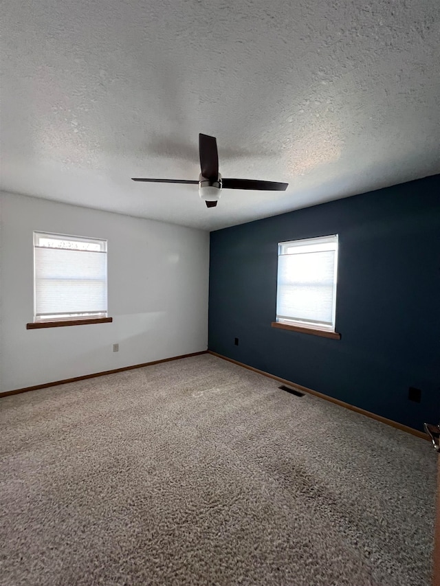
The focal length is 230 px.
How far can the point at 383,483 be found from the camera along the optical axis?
5.53 feet

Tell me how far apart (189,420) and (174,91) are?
8.73 feet

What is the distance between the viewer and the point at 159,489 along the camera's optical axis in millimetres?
1593

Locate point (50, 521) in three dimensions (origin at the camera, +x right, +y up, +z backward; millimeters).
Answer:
(-991, -1335, -1369)

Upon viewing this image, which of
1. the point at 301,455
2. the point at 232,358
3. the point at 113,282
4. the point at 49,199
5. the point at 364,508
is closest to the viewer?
the point at 364,508

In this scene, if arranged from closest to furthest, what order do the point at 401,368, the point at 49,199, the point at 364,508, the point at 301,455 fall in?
the point at 364,508 → the point at 301,455 → the point at 401,368 → the point at 49,199

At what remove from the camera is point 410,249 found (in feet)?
7.61

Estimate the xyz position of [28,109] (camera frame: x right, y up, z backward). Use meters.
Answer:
(-1.16, 1.11, -1.42)

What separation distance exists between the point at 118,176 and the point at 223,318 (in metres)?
2.88

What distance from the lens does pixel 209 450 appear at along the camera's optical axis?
6.50 feet

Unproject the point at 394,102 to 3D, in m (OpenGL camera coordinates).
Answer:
(0.97, 1.06, -1.30)

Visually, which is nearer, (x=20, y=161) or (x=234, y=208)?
(x=20, y=161)

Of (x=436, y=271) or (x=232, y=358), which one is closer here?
(x=436, y=271)

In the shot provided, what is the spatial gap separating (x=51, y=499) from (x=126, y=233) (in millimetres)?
3168

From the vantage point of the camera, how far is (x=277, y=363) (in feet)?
11.5

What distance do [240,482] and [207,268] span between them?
3.61 m

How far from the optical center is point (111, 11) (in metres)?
0.89

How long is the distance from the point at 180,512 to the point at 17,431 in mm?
1810

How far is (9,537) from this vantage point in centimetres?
128

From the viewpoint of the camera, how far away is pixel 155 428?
7.42ft

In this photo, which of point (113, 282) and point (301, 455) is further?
point (113, 282)

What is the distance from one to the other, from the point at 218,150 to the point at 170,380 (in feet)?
9.59

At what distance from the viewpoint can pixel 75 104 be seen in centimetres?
138
